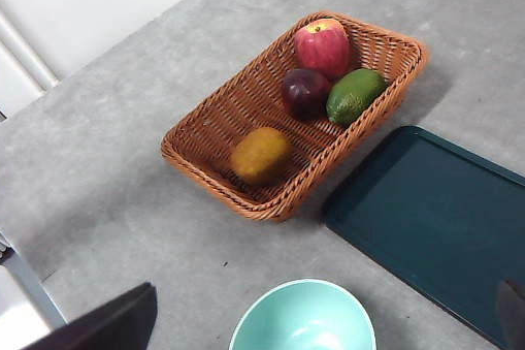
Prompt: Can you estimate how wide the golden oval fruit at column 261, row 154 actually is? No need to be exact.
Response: 6 cm

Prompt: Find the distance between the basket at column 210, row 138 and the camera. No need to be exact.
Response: 57 cm

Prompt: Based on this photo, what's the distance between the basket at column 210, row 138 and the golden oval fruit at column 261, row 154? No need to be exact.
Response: 10 cm

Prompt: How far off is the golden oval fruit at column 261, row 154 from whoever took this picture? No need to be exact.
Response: 50 cm

